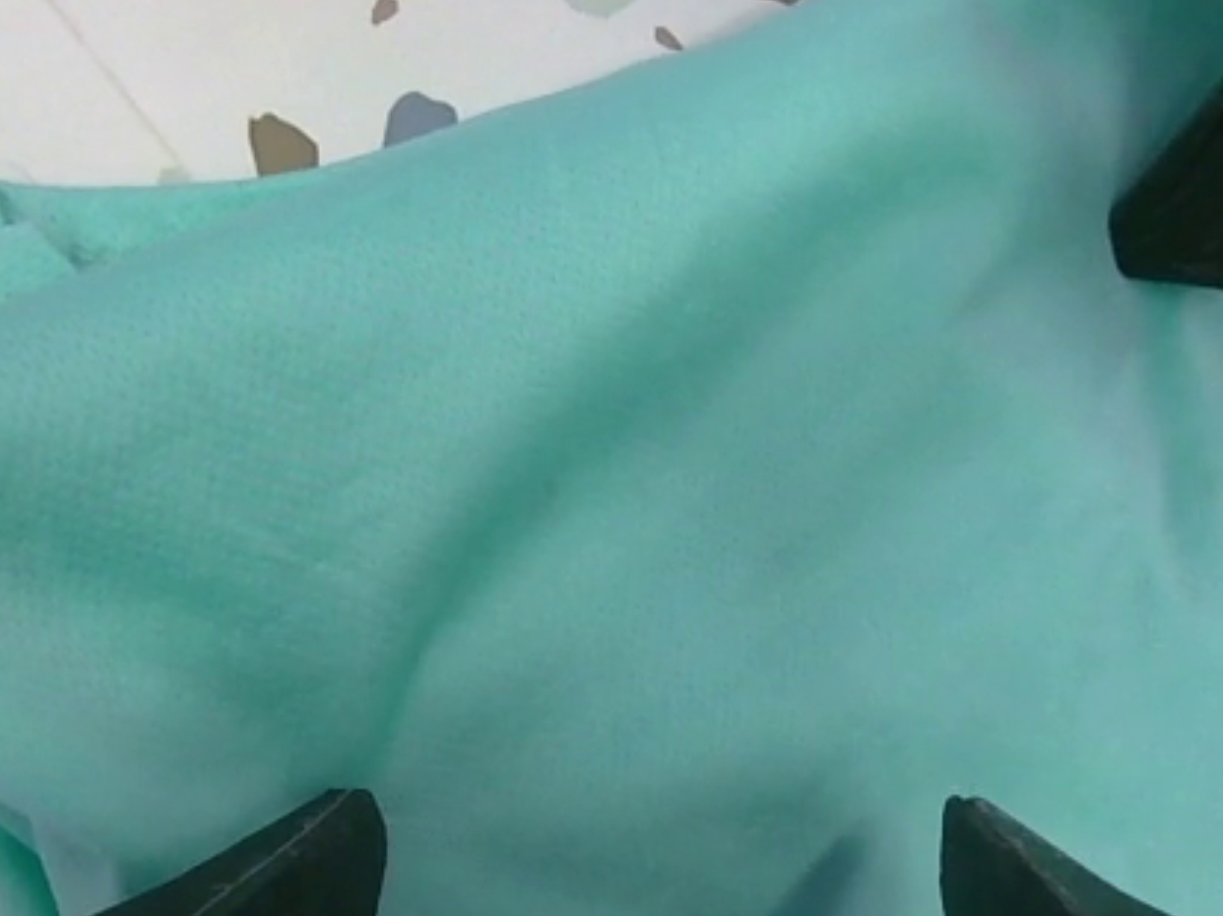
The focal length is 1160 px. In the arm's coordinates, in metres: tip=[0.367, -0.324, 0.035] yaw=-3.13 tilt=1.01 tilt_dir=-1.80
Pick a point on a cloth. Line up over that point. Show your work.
Cloth: at (666, 474)
Where the gripper would land: (627, 819)
Offset right in the picture ≈ 0.004 m
Offset up in the picture ≈ 0.048 m
Picture right, in the arm's axes = (cos(yaw), sin(yaw)) = (cos(-3.13), sin(-3.13)) = (-1.000, -0.012)
Picture up, in the arm's axes = (-sin(yaw), cos(yaw)) = (0.012, -1.000)
Move = offset right × picture right + offset up × picture up = 0.004 × (-1.000, -0.012) + 0.048 × (0.012, -1.000) = (-0.003, -0.048) m
Target = tip + move = (0.367, -0.324) + (-0.003, -0.048) = (0.364, -0.372) m
Length of the move = √((-0.003)² + (-0.048)²) = 0.048 m
Lined up before moving (within 0.02 m)? 0.048 ≥ 0.02, so no
